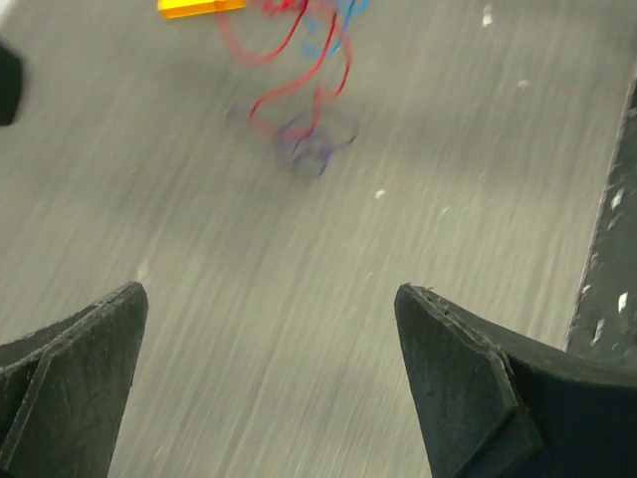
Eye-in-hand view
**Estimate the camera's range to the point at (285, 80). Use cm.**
46.1 cm

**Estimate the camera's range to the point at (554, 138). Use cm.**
42.9 cm

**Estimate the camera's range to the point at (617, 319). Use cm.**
37.9 cm

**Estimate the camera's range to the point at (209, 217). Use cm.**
42.0 cm

